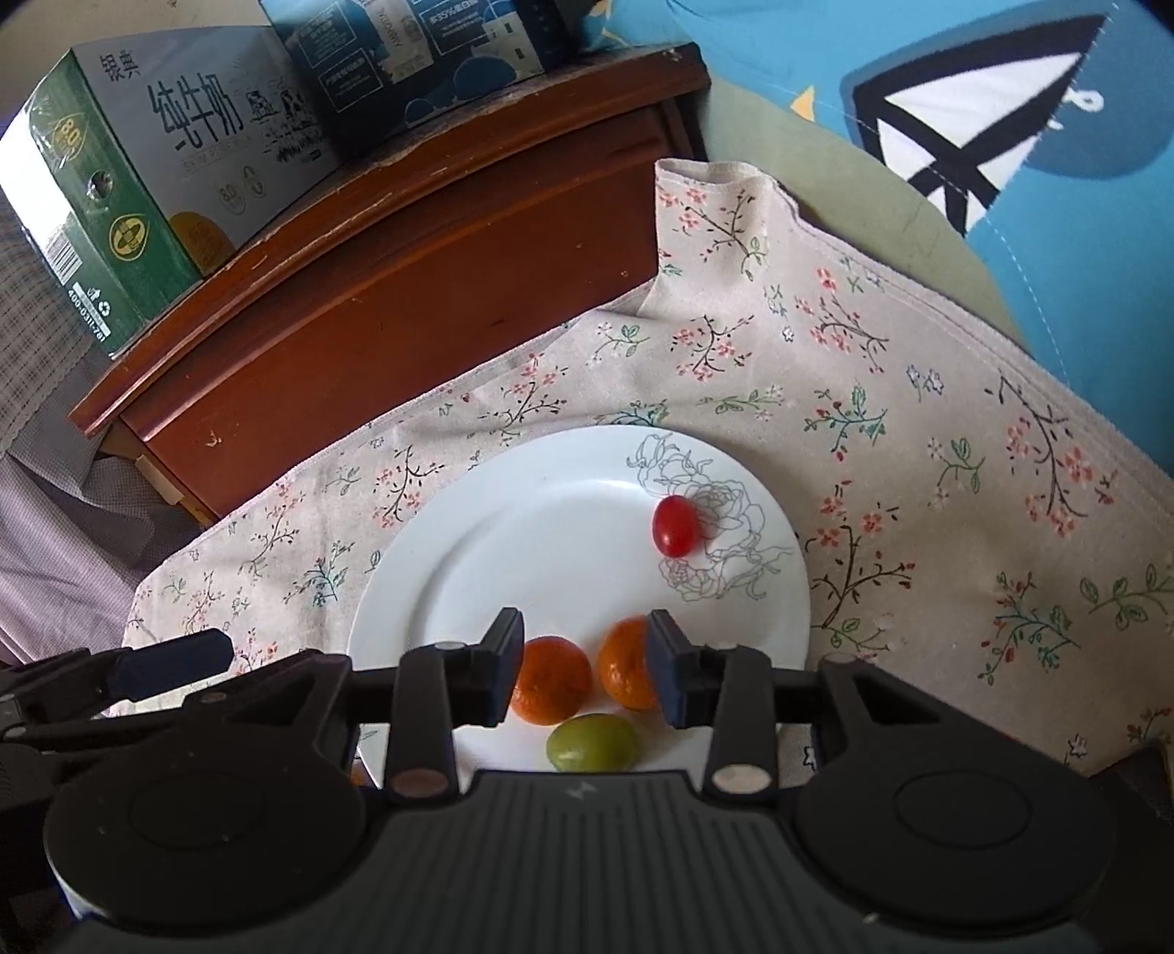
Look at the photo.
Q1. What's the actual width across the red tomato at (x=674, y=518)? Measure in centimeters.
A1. 2.0 centimeters

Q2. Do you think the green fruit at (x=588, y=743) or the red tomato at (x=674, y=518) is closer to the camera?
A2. The green fruit

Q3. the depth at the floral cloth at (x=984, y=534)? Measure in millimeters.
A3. 166 millimeters

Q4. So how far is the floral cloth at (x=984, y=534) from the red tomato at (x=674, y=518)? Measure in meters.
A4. 0.128 meters

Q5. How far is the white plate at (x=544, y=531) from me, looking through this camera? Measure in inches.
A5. 10.3 inches

